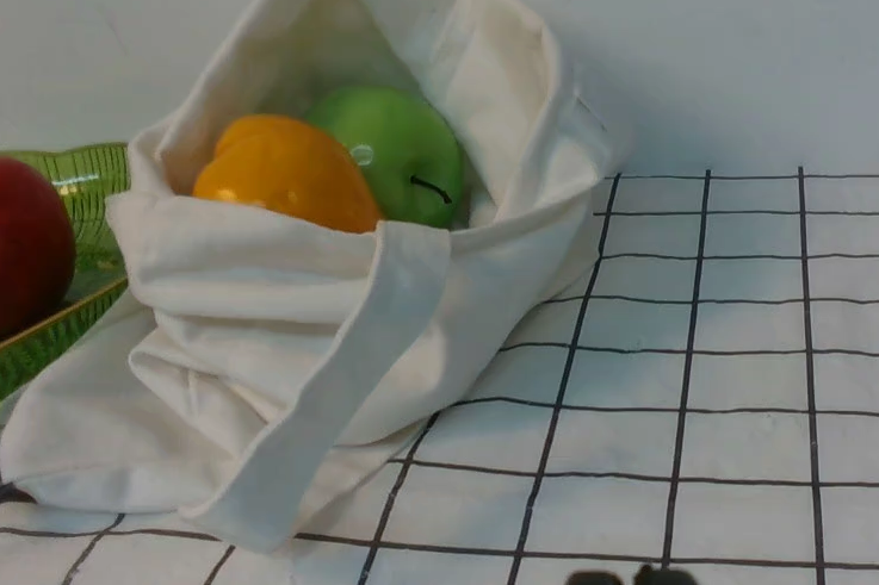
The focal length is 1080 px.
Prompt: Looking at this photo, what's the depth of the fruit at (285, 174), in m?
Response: 0.395 m

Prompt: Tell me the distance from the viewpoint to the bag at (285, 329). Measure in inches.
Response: 14.9 in

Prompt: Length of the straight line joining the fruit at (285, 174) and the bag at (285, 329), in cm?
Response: 6.0 cm

